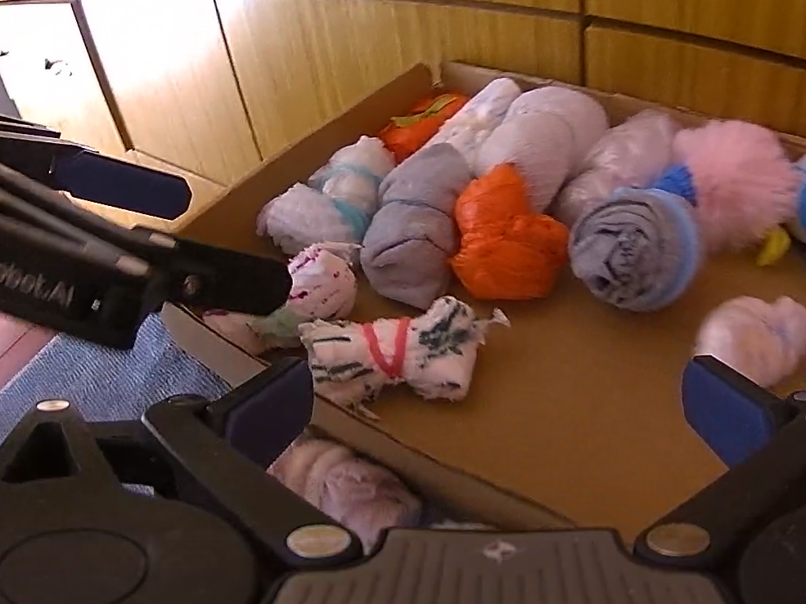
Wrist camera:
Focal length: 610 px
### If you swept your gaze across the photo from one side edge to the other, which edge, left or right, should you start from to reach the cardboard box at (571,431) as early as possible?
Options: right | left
right

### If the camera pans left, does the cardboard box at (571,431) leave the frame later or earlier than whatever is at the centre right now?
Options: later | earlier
earlier

